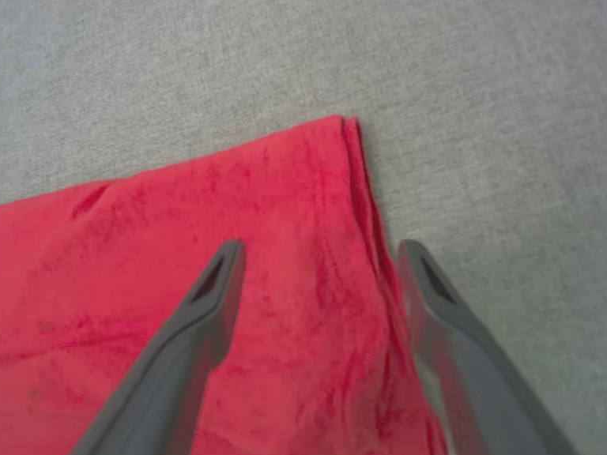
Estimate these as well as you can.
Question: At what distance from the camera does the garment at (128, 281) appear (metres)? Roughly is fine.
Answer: 0.17 metres

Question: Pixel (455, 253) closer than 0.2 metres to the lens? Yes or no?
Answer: yes

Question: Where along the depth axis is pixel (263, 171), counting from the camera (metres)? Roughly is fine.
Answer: 0.16 metres

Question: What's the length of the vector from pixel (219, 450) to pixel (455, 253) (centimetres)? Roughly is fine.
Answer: 12 centimetres

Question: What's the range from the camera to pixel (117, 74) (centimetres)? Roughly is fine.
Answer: 20 centimetres

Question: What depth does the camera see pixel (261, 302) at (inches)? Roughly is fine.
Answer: 6 inches

